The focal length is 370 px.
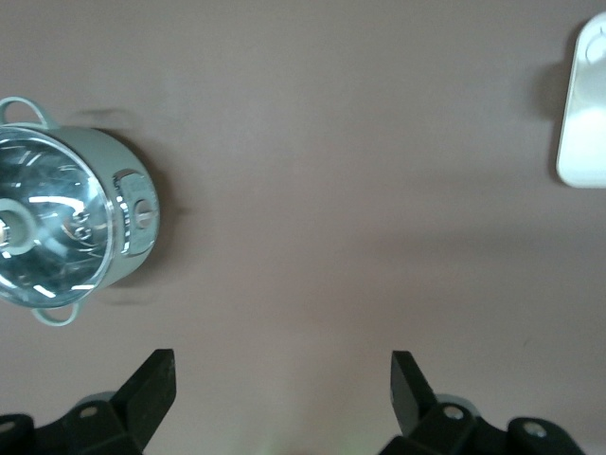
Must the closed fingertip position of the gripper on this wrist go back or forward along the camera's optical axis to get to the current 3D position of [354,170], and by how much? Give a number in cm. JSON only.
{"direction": "forward", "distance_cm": 38.8}

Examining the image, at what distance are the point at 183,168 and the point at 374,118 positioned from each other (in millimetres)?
302

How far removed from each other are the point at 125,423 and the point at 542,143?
594 millimetres

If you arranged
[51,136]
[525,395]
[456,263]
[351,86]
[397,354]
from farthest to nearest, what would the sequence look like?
[525,395] > [456,263] > [351,86] > [51,136] > [397,354]

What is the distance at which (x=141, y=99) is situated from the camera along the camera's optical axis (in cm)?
55.6

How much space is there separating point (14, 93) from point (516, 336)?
2.906 feet

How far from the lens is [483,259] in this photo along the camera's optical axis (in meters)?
0.564

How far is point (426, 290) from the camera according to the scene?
0.584m

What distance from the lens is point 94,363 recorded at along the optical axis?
0.674m

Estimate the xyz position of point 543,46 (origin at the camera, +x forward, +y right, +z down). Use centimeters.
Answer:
(49.1, 32.0, -24.9)

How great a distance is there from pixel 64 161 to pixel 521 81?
2.130ft

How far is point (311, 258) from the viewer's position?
0.589 metres

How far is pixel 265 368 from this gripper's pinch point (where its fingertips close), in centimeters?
51.4

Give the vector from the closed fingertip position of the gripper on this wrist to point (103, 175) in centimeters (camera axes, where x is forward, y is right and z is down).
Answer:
(29.7, -24.6, -13.3)

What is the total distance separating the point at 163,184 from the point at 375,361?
456mm

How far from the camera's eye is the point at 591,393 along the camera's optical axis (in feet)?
1.961

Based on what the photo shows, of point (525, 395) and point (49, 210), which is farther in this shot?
point (525, 395)

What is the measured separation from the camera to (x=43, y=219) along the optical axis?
533 millimetres

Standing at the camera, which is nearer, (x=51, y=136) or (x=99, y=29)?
(x=51, y=136)

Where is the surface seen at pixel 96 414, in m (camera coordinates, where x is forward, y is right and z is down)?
(0.104, -0.060, 0.053)

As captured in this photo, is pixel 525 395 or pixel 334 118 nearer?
pixel 334 118

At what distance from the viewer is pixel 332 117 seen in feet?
1.763

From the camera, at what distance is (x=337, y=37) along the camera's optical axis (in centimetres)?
51.2

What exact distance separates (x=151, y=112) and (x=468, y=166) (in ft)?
1.582

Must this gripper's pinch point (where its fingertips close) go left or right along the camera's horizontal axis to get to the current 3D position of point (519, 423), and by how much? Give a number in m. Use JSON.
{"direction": "right", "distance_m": 0.069}

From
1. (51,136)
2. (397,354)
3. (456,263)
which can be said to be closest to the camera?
(397,354)

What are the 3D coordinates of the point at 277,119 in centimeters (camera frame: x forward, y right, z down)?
(54.5, -4.2, -16.6)
